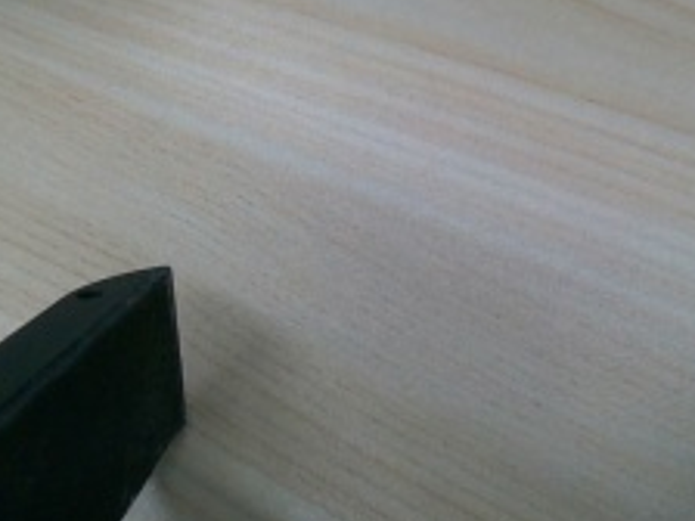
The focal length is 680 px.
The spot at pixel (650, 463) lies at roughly 8.8 centimetres from the camera.
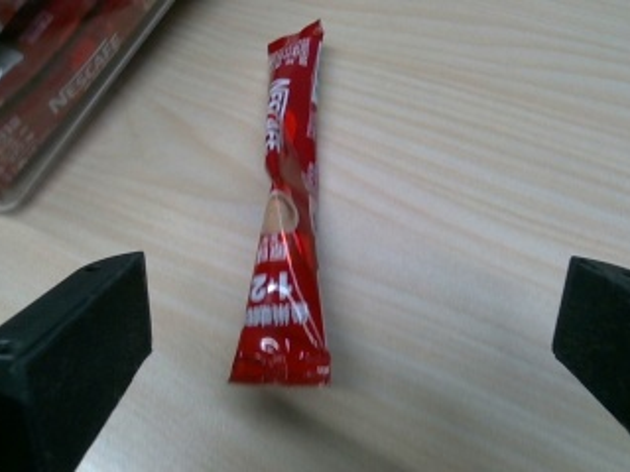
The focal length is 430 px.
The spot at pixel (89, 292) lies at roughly 7.0 centimetres from the camera.
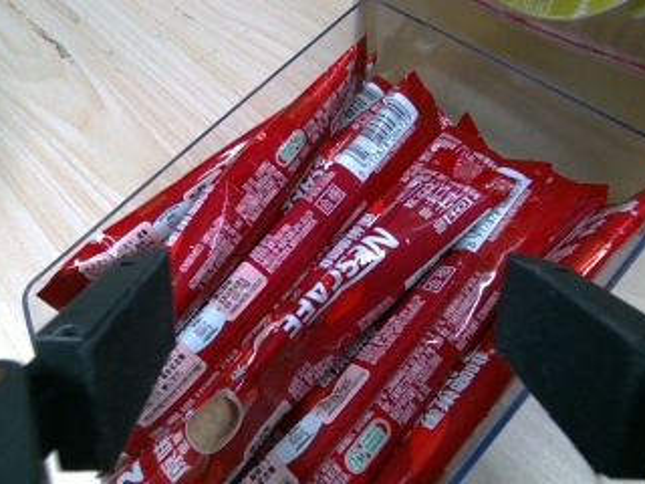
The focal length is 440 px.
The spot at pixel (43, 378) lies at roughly 6.0 centimetres from the camera.
